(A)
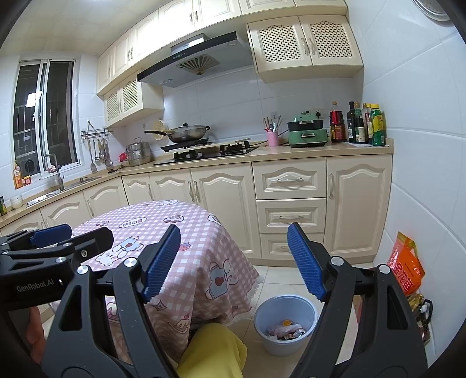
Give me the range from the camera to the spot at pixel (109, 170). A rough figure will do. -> approximately 1.74m
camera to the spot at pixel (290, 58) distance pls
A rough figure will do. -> approximately 0.96m
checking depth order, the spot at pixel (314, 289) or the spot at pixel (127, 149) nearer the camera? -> the spot at pixel (314, 289)
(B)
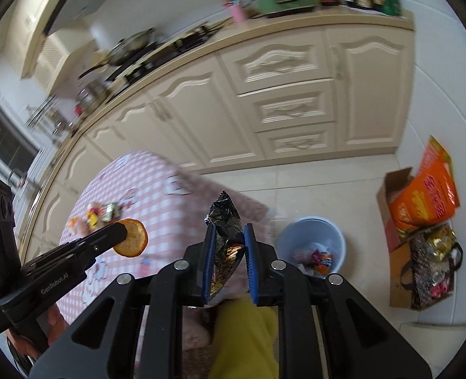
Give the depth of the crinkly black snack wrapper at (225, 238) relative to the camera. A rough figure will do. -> approximately 0.12m
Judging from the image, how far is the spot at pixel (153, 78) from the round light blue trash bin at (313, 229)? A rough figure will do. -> approximately 0.93m
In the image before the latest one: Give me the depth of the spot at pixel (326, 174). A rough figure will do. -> approximately 0.86m
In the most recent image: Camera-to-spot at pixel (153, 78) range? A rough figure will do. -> approximately 0.69m
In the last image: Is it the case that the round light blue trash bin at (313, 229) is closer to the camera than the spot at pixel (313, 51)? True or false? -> false
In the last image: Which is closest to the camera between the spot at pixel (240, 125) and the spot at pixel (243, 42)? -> the spot at pixel (243, 42)
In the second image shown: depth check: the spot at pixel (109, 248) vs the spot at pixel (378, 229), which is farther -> the spot at pixel (378, 229)
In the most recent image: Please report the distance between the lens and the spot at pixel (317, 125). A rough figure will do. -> approximately 0.79m
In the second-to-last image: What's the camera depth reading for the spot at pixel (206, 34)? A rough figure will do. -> approximately 1.06m
